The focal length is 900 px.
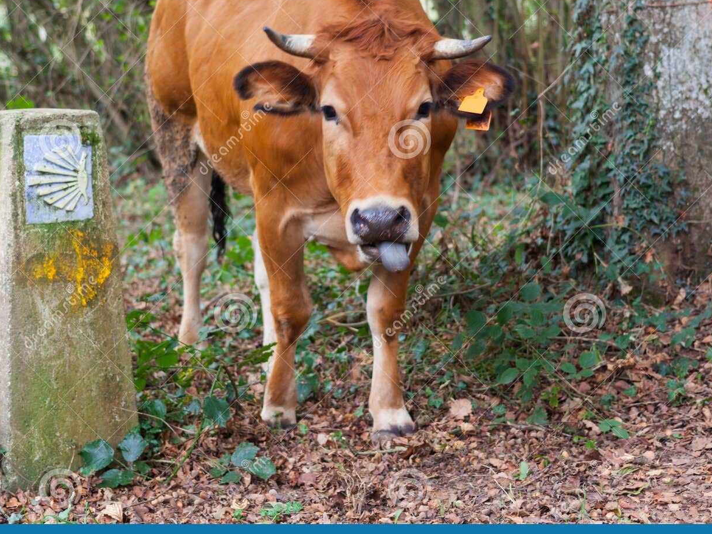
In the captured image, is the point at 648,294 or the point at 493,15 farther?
the point at 493,15

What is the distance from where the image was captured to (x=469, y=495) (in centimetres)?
373

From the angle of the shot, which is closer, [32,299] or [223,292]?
[32,299]

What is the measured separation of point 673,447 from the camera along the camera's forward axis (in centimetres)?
399

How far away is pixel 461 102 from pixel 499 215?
10.6ft

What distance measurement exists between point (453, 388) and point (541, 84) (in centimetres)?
319

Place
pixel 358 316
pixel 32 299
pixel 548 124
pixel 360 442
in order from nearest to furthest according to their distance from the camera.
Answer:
pixel 32 299 → pixel 360 442 → pixel 358 316 → pixel 548 124

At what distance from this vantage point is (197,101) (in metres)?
5.32

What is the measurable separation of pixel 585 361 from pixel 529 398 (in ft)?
1.10

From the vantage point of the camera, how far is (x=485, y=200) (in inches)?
305

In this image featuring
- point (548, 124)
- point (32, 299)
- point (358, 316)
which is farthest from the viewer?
point (548, 124)

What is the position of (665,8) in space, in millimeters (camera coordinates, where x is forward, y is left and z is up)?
(4802, -1644, 1376)

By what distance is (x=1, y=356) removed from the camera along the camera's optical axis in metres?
3.45

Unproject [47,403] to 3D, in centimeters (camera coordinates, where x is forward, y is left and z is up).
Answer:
(353, 122, -54)

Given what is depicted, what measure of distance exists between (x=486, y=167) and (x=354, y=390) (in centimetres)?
443

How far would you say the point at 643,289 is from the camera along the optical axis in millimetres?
4934

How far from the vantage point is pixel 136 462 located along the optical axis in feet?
12.4

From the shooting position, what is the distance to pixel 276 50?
14.5ft

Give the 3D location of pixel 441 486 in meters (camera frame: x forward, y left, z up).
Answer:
(3.84, -0.36, -0.92)

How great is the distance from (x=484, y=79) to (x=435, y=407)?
1652 millimetres

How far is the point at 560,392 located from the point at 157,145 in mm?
3147

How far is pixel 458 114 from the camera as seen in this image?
13.7 feet

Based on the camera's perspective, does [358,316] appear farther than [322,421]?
Yes
